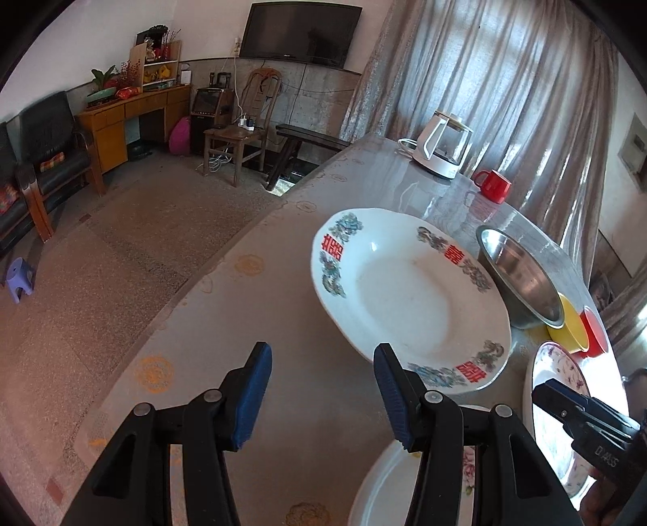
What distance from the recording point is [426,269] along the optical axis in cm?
24.5

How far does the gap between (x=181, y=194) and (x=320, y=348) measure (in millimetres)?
1842

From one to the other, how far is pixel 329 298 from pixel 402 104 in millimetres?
1844

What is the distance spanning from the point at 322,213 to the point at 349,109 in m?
1.717

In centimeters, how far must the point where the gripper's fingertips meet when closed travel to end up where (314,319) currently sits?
5.2

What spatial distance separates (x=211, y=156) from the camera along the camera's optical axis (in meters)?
1.813

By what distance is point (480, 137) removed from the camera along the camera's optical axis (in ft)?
4.112

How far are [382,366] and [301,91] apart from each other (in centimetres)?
214.7

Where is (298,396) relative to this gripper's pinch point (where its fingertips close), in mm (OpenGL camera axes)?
(-14, -35, -10)

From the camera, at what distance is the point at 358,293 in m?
0.199

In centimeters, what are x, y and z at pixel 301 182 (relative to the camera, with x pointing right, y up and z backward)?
(-2.7, 13.9, -32.4)

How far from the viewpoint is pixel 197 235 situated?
129.8 cm

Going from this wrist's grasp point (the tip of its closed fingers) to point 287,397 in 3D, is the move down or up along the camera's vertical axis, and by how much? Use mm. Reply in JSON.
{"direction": "down", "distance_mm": 35}

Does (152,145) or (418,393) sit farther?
(152,145)

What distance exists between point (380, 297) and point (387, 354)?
116 millimetres

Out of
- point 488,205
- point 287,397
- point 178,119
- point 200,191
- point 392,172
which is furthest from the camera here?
point 178,119

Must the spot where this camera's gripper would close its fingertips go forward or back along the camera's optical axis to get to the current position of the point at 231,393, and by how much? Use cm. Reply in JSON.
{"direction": "back", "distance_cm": 5.5}

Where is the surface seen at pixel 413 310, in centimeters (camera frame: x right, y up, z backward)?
(8.3, -2.5, -21.2)

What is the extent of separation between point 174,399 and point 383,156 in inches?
23.45

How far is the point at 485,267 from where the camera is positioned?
8.98 inches

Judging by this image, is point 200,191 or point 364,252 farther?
point 200,191

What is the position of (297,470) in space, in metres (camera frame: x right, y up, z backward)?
(-0.014, -0.105, -0.109)

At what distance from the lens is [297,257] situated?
0.727 ft

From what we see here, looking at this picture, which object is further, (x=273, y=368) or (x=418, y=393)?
(x=273, y=368)

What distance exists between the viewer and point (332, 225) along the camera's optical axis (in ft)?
0.681

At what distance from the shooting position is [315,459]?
0.116m

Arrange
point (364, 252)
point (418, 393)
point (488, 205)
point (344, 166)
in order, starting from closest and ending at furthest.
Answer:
point (418, 393) → point (364, 252) → point (344, 166) → point (488, 205)
